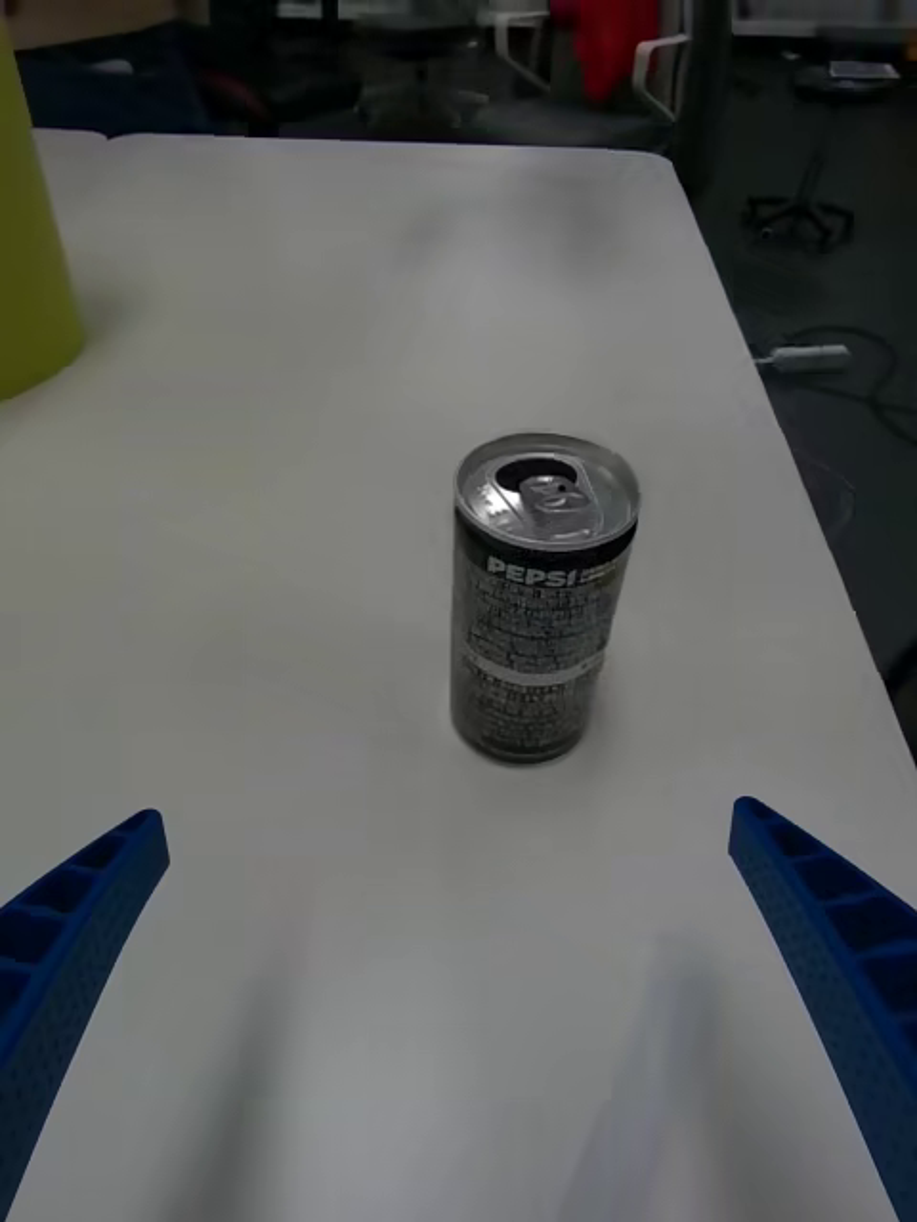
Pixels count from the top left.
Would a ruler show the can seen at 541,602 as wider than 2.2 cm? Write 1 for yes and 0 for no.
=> 1
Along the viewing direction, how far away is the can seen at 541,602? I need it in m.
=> 0.207 m or so.
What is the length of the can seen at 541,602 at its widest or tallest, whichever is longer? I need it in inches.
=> Approximately 4.4 in.
